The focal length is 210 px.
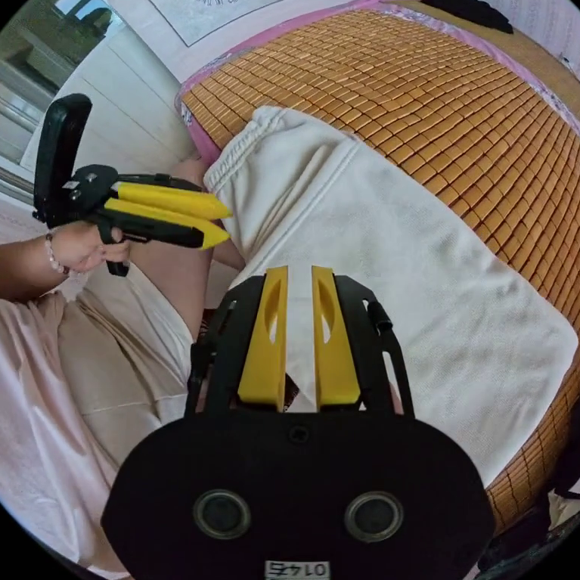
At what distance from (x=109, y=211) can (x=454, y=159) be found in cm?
41.6

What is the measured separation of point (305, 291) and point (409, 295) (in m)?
0.11

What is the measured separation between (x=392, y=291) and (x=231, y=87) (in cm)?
58.2

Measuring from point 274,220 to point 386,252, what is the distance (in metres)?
0.13

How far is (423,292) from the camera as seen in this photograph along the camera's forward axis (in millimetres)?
200

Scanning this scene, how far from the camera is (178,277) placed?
292 mm

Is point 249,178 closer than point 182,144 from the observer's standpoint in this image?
Yes

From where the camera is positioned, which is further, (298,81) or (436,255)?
(298,81)

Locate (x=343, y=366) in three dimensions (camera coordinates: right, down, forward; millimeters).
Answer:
(18, 26, 70)

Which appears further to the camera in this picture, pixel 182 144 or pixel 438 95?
pixel 182 144

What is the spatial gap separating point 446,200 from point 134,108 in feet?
3.58

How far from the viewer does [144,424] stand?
16.6 cm

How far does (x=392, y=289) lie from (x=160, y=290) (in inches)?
11.68

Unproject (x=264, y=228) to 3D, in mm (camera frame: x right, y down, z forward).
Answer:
(-31, -72, 243)

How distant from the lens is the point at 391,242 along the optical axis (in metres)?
0.21

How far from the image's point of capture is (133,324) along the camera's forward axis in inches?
9.25

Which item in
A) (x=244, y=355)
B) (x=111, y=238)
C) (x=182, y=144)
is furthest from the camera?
(x=182, y=144)

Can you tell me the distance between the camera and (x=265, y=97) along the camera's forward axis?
0.32m

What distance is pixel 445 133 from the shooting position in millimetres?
217

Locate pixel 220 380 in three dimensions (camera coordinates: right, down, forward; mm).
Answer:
(-23, 30, 65)

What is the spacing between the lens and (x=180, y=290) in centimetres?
29.0

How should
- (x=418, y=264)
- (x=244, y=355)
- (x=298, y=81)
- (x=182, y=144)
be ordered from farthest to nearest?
(x=182, y=144)
(x=298, y=81)
(x=418, y=264)
(x=244, y=355)

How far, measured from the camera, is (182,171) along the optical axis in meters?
0.32
